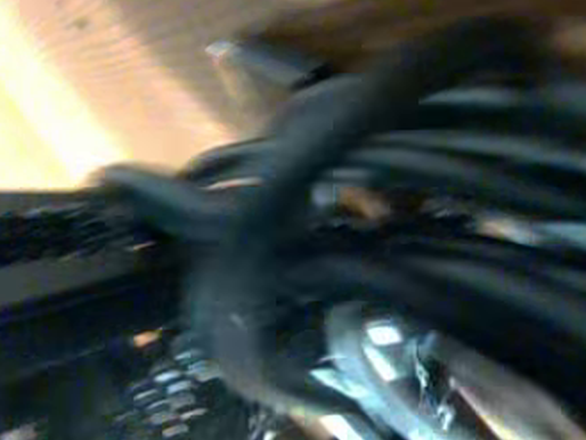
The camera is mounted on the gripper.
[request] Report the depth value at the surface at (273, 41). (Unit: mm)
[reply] Around 99 millimeters.
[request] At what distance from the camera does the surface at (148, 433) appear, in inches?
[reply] Around 3.7 inches.
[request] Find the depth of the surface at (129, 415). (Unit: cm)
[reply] Around 9.1 centimeters.
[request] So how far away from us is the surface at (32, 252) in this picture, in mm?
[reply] Around 113 millimeters.
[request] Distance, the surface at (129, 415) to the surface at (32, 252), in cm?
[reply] Around 4.1 centimeters.
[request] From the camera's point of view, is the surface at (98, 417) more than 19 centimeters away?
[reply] No.
